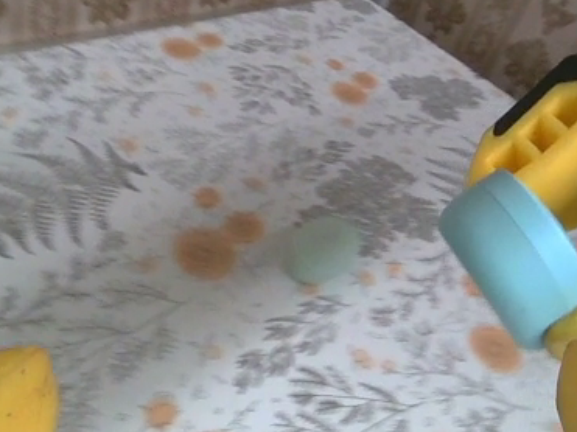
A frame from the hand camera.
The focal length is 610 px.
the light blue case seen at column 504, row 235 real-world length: 4 centimeters
